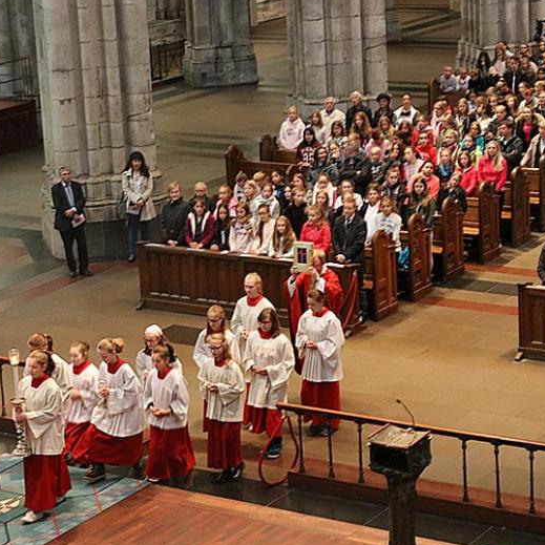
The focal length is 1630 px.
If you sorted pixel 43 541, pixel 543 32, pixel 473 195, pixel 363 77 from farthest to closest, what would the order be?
pixel 543 32, pixel 363 77, pixel 473 195, pixel 43 541

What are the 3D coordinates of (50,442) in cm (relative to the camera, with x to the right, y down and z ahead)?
(-191, 147, 1406)

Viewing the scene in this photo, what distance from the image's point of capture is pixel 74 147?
2254cm

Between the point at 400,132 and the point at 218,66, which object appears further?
the point at 218,66

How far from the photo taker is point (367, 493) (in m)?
14.6

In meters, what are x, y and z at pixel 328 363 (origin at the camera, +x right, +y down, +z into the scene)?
(0.54, 0.88, 15.74)

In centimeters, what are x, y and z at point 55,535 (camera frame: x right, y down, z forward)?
(-186, 224, 1394)

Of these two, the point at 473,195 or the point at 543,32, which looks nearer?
the point at 473,195

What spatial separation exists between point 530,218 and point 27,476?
36.6 feet

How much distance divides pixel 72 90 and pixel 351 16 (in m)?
6.19

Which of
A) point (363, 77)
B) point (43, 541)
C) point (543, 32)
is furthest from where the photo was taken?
point (543, 32)

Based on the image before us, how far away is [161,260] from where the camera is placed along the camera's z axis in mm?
20401

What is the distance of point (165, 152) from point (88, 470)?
14.6 metres

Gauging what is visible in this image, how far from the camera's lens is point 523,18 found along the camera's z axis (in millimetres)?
33171

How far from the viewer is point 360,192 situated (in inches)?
876

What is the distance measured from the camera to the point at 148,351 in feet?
48.9

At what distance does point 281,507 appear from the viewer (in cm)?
1452

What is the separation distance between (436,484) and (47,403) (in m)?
3.51

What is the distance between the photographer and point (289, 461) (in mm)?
15435

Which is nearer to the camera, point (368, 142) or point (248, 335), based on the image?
point (248, 335)

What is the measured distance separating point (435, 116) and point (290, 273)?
6502 mm

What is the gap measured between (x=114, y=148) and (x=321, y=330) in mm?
7929

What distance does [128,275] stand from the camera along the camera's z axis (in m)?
22.1
